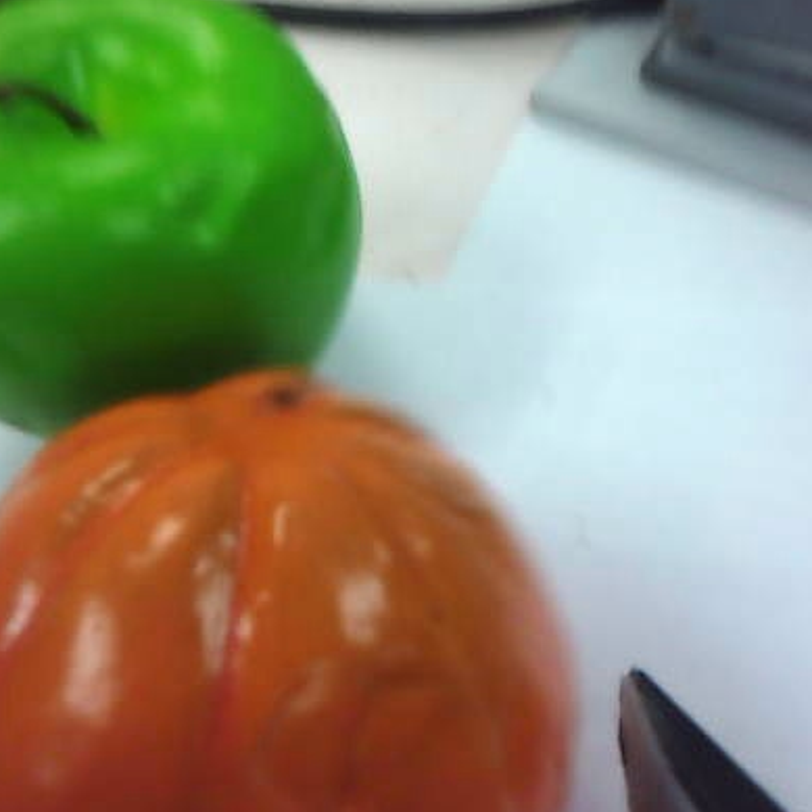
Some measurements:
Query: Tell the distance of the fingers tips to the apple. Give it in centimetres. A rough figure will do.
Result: About 7 cm.
